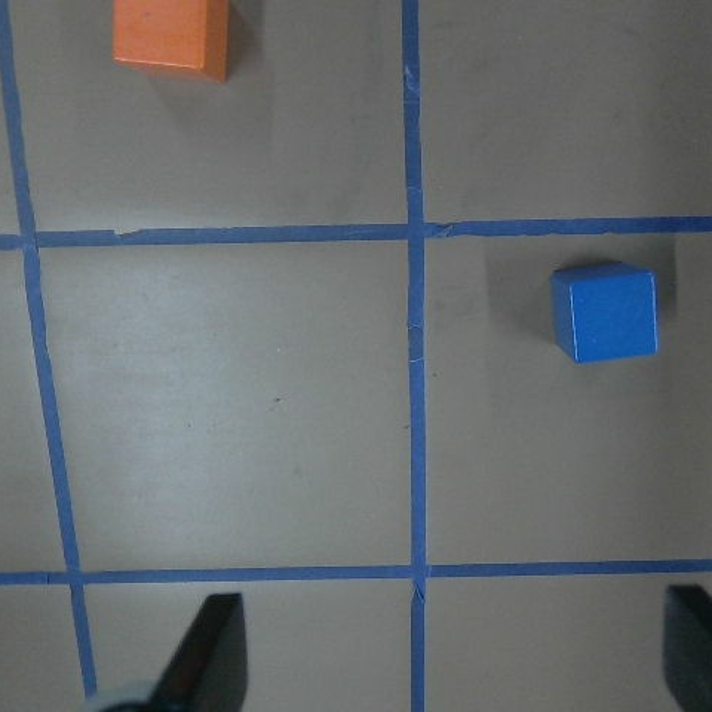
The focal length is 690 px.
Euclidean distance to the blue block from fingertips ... 27.3 centimetres
